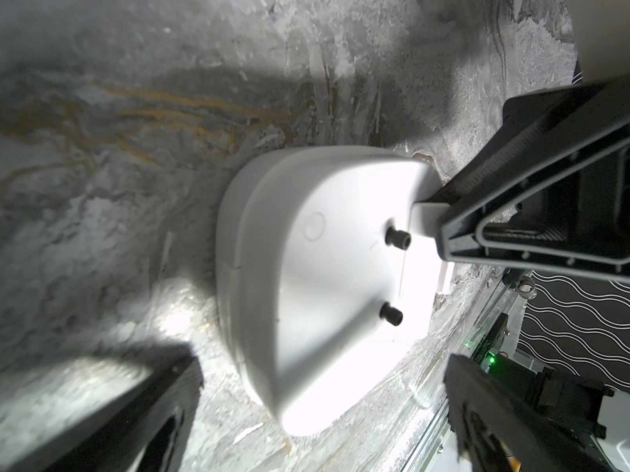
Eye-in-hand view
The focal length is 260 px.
1. Along the viewing direction, how far away is the point at 412,264 (cm)? Round it. Don't use digits.
Eleven centimetres.
2. Can you tell how far the point at 135,351 is from the camera (cm)? Round it. Don't use digits.
Eight centimetres.
3. How far is the point at 103,152 from where the picture was taken (cm)? Round it. Don't use digits.
Seven centimetres.
4. Based on this photo, what's the distance between the point at 103,152 and the point at 526,56 (cm)? Round it. Don't use digits.
Thirty-three centimetres.
5. Distance from camera: which is greater, the point at 606,332 or the point at 528,426?
The point at 606,332.
